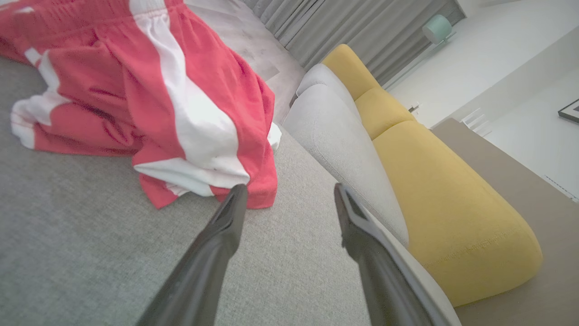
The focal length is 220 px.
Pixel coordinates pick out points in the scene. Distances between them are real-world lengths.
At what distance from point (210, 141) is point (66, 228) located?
9.3cm

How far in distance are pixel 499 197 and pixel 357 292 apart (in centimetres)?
86.4

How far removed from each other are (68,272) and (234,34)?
219.1cm

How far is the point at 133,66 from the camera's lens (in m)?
0.118

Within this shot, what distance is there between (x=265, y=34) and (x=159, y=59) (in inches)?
129.29

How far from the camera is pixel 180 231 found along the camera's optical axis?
0.162m

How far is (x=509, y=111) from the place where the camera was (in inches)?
64.45

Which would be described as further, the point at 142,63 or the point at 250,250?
the point at 250,250

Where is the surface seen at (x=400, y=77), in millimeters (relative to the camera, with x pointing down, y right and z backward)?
(-1361, 1580, -3123)

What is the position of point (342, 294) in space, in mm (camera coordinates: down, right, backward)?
(137, 59, -246)

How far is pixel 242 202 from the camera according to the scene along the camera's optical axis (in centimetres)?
9.4

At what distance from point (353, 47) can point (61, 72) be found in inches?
148.38

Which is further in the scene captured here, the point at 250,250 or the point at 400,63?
the point at 400,63

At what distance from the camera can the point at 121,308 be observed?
0.386ft

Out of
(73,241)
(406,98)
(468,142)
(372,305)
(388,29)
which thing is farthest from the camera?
(388,29)

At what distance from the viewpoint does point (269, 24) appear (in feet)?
10.450

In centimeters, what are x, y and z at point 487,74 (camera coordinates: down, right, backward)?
(-79.0, 158.8, -170.4)

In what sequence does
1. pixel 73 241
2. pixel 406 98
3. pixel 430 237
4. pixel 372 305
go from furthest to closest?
pixel 406 98 → pixel 430 237 → pixel 73 241 → pixel 372 305

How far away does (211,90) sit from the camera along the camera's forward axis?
5.75 inches

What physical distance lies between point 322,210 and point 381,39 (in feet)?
12.079

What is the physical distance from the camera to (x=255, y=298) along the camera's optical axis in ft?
0.568

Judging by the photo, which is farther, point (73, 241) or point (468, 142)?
point (468, 142)

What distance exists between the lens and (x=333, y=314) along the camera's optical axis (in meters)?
0.221
